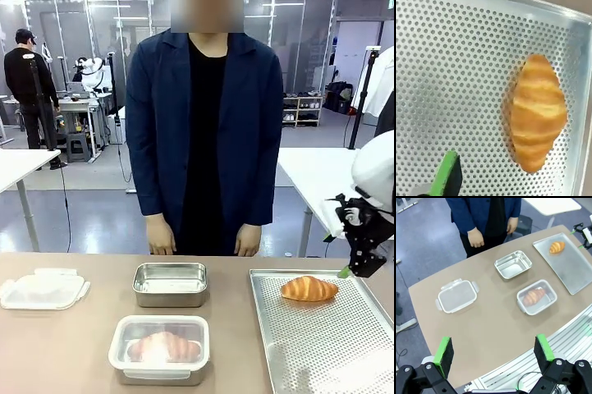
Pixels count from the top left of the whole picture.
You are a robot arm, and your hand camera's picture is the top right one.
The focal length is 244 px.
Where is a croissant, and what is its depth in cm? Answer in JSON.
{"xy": [539, 113], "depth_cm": 26.6}
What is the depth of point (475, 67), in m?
0.28
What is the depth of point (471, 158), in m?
0.29
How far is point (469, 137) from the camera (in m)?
0.28
